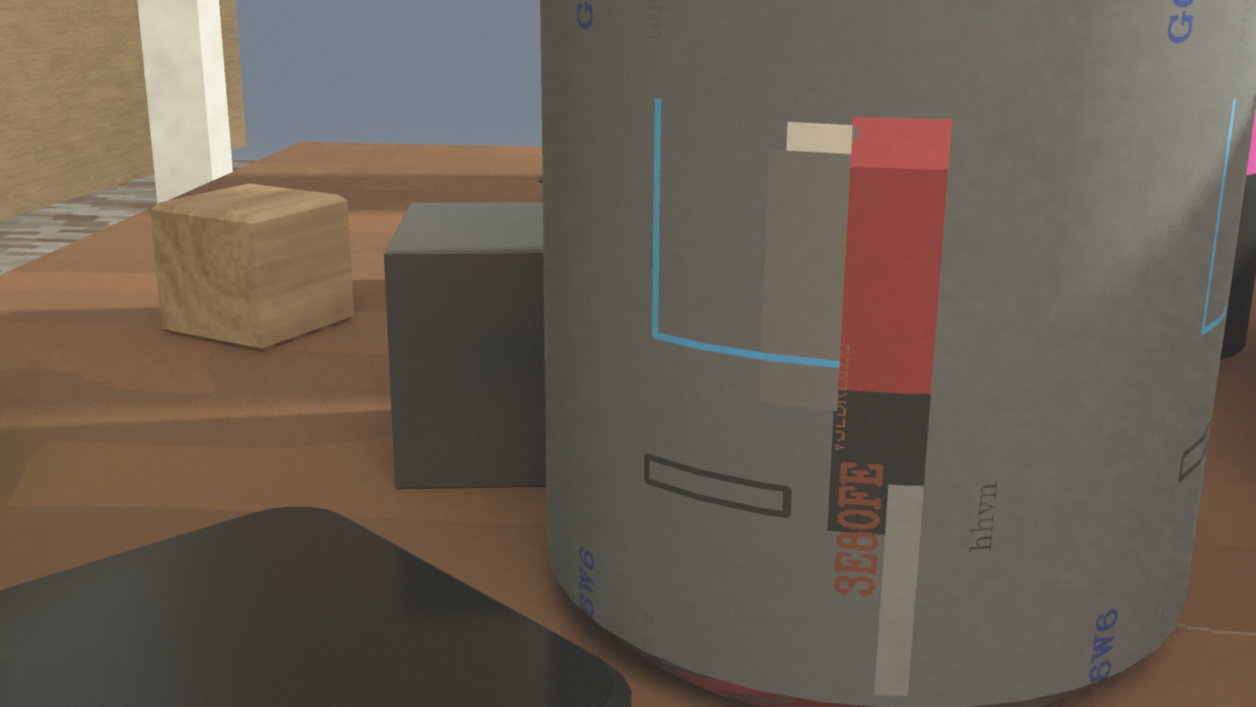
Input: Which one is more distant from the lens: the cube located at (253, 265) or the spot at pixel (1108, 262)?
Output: the cube located at (253, 265)
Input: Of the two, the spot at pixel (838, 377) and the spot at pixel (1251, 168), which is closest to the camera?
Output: the spot at pixel (838, 377)
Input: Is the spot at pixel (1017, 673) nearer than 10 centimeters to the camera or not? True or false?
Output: false
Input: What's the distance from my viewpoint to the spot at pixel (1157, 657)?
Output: about 17.0 centimeters
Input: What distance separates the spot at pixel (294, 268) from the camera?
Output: about 29.4 centimeters
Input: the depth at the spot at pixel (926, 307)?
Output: about 13.4 centimeters
